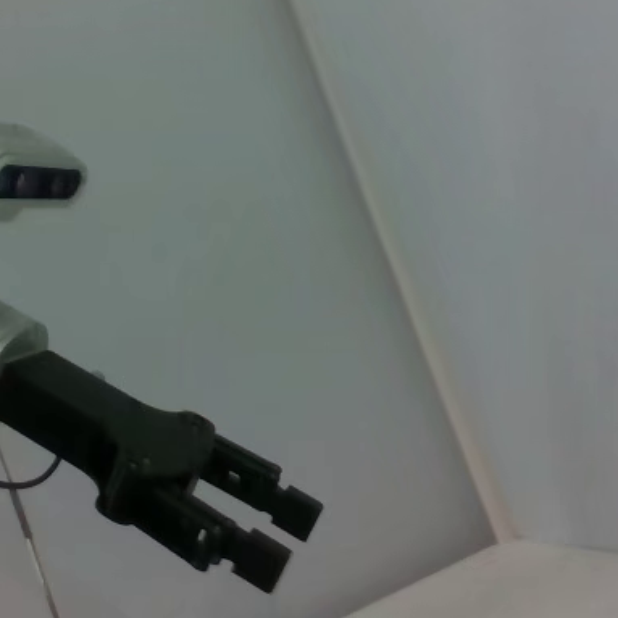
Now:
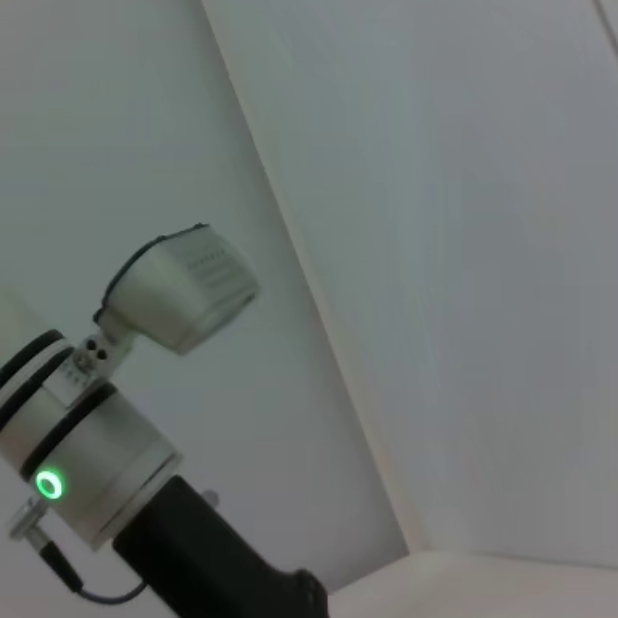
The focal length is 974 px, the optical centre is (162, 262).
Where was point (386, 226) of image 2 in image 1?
[476, 205]
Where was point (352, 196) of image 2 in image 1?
[439, 173]
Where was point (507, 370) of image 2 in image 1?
[605, 357]
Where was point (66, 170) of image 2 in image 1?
[143, 150]
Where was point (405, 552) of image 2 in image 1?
[491, 542]
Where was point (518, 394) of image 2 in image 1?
[617, 382]
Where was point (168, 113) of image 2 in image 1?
[247, 89]
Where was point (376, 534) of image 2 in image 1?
[464, 521]
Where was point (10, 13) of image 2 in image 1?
out of view
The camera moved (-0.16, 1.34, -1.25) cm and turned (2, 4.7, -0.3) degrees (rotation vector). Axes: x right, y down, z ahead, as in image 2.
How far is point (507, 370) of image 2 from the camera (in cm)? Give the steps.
In image 1: (605, 357)
Lens distortion: small
Corrected for the turn = (605, 357) rotated by (-2, -4.7, 0.3) degrees = (513, 390)
Shift in y = 390 - 370 = 20 px
Pixels from centre = 390 - 262 = 128 px
Depth = (focal length * move down - pixels from centre * move ahead) / shift = (974 * 1.34 - 128 * (-1.25)) / 20 = (1305.16 - (-160)) / 20 = 1465.16 / 20 = 73.3 cm
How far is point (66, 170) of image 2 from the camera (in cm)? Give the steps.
In image 1: (143, 150)
Lens distortion: small
Corrected for the turn = (143, 150) rotated by (-2, -4.7, 0.3) degrees = (63, 184)
Shift in y = 184 - 170 = 14 px
Pixels from centre = 184 - 262 = -78 px
Depth = (focal length * move down - pixels from centre * move ahead) / shift = (974 * 1.34 - (-78) * (-1.25)) / 14 = (1305.16 - 97.5) / 14 = 1207.66 / 14 = 86.3 cm
